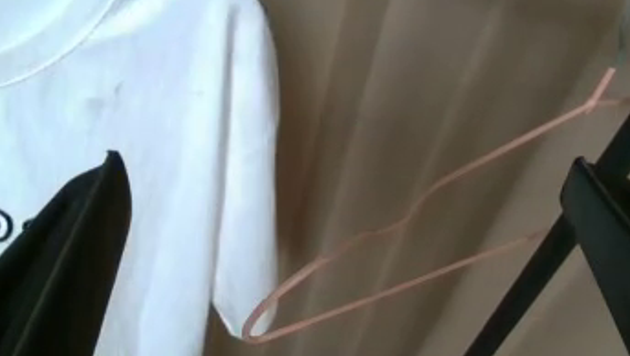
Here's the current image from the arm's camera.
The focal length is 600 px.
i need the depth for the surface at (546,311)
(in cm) around 77.6 cm
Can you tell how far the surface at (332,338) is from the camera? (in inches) around 38.6 in
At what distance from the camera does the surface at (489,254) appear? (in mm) around 693 mm
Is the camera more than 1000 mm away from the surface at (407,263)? no
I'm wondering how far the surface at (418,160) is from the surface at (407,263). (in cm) around 17.1 cm
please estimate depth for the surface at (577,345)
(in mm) around 743 mm
